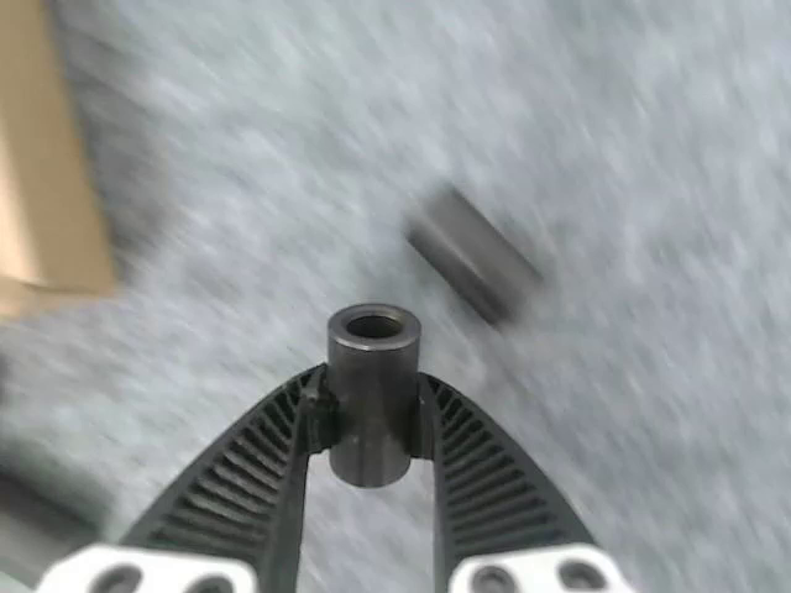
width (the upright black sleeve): 18 mm
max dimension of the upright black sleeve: 40 mm
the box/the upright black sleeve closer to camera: the upright black sleeve
